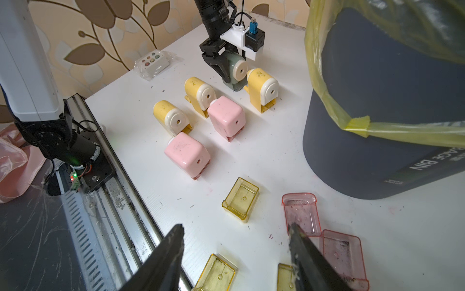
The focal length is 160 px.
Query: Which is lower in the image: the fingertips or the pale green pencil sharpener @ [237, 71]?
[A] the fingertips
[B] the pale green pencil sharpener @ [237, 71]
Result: A
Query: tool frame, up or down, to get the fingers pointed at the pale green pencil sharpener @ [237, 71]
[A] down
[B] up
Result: B
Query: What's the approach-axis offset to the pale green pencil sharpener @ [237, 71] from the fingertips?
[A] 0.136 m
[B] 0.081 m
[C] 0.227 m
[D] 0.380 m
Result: D
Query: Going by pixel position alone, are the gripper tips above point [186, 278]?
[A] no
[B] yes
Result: B
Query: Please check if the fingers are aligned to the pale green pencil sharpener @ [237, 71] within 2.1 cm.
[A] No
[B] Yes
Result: A
